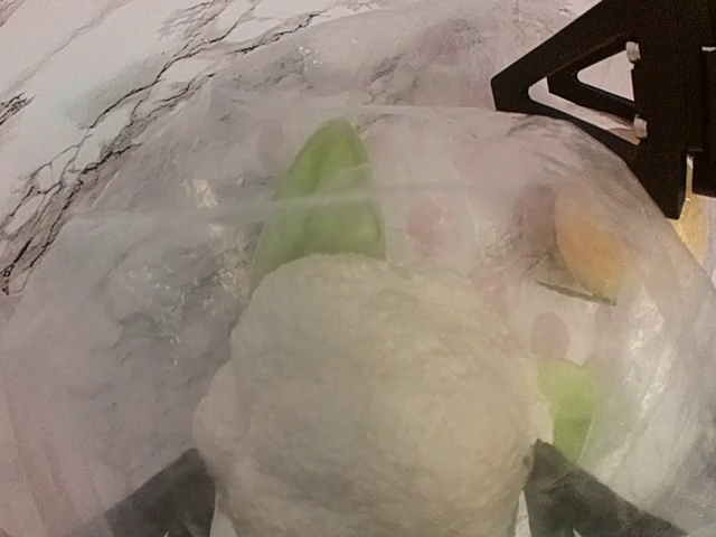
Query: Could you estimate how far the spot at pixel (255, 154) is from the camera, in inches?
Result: 5.6 in
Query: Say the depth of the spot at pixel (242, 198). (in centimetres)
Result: 13.6 cm
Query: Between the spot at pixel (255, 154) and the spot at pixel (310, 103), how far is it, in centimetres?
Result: 3.5 cm
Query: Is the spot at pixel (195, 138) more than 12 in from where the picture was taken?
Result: no
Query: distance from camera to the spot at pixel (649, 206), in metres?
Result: 0.088 m
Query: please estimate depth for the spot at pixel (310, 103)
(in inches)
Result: 6.0 in
